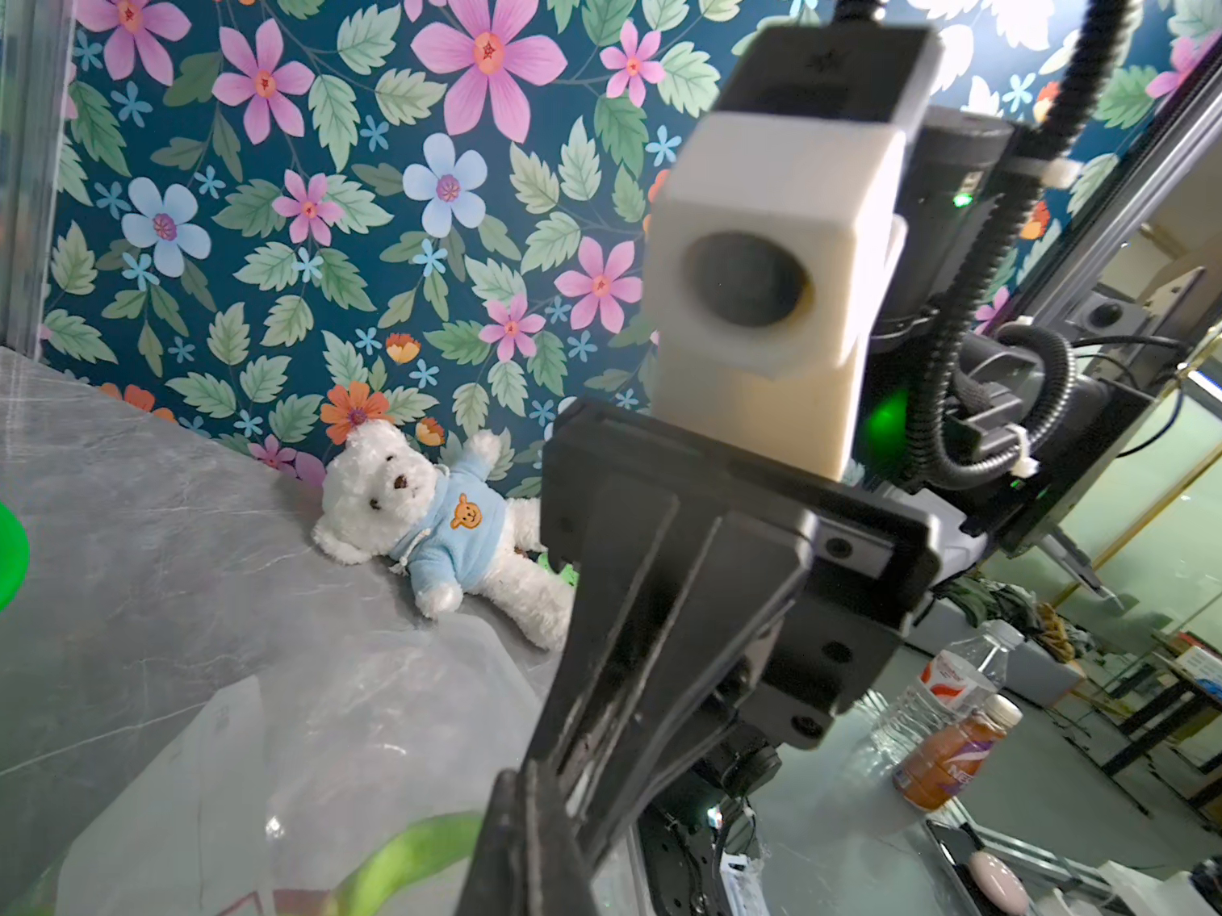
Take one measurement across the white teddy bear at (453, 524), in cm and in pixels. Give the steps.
Actual size ≈ 21.1 cm
Endpoints: (429, 616), (479, 432)
Apparent size = √((479 - 429)² + (616 - 432)²) = 191 px
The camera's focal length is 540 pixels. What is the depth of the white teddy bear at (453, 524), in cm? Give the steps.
Distance from the camera = focal length × actual size / apparent size = 540 × 21.1 / 191 = 59.7 cm
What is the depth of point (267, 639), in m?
0.446
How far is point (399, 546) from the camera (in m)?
0.569
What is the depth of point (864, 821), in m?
0.644
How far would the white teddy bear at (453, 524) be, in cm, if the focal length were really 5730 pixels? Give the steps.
Distance from the camera = focal length × actual size / apparent size = 5730 × 21.1 / 191 = 633.0 cm
